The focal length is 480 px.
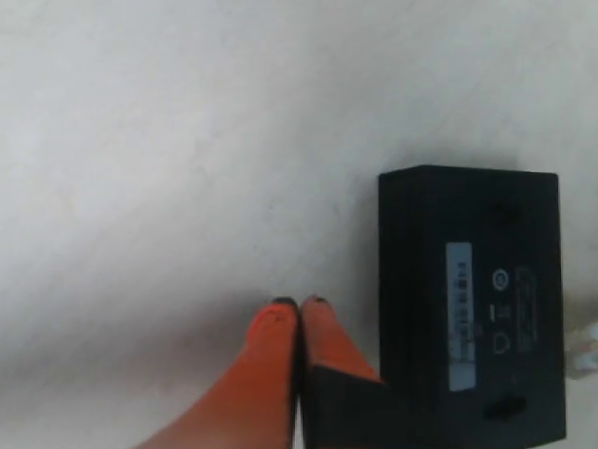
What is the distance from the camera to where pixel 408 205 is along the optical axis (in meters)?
0.129

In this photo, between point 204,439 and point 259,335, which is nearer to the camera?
point 204,439

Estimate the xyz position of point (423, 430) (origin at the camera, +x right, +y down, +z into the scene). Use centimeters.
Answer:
(1.7, 2.9, 6.9)

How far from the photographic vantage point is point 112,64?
0.384ft

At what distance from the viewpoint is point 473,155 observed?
16.2 centimetres

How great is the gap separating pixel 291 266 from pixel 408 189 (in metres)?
0.039

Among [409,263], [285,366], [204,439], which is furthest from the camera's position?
[409,263]

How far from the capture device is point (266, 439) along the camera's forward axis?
6.3 cm

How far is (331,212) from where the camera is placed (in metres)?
0.143

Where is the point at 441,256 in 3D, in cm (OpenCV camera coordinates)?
(3.6, 0.8, 12.1)

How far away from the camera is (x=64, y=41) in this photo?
0.113 meters

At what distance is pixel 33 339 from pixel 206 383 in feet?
0.137

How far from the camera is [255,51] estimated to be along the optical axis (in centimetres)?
13.4

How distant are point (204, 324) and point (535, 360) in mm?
89

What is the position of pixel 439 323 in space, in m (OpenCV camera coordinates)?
(0.035, 0.024, 0.120)

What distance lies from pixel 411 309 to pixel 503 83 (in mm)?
94

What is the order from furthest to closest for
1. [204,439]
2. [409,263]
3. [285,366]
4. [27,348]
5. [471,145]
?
[471,145]
[409,263]
[27,348]
[285,366]
[204,439]

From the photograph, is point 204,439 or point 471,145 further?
point 471,145

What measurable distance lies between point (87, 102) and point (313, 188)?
0.063m

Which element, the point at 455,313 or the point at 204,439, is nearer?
the point at 204,439

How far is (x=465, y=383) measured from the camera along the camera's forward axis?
0.122 meters

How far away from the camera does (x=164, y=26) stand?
123 millimetres

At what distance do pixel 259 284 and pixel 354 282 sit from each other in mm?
30
